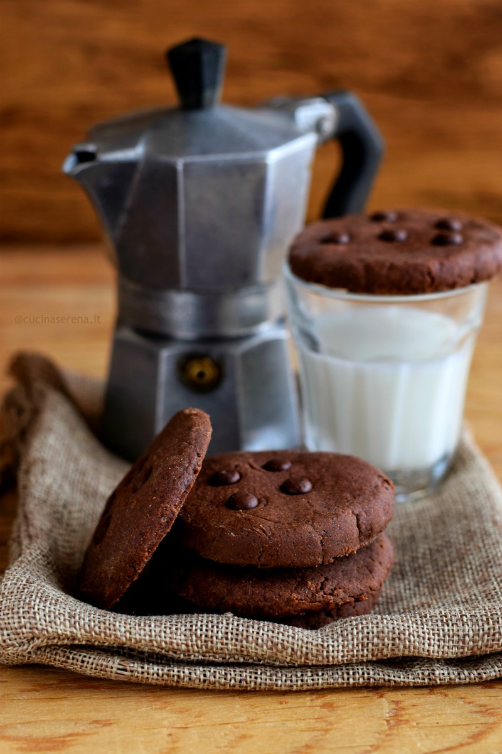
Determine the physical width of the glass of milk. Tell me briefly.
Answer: Probably around 77 mm.
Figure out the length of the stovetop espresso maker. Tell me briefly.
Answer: I'd put the stovetop espresso maker at 165 mm.
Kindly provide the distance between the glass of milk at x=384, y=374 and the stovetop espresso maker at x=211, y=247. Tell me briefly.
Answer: They're about 83 mm apart.
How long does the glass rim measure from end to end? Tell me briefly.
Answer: I'd say 73 mm.
